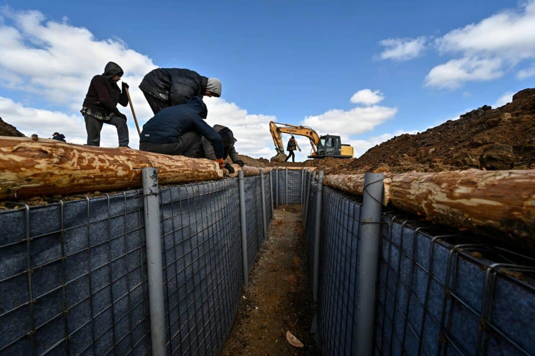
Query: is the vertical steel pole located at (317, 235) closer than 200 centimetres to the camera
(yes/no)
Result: No
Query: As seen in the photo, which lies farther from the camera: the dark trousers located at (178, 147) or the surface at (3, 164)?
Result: dark trousers located at (178, 147)
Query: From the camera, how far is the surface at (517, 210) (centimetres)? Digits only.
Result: 82.9
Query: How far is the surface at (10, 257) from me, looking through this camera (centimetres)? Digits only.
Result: 98.3
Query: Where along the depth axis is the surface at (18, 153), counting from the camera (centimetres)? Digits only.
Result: 101.4
